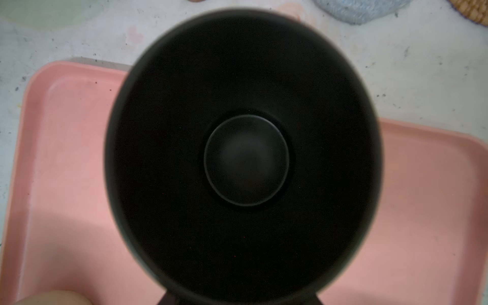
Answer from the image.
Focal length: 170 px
Is the pink tray @ 419,263 positioned less than 30 centimeters from the arm's fingertips?
(a) Yes (b) No
=> (a)
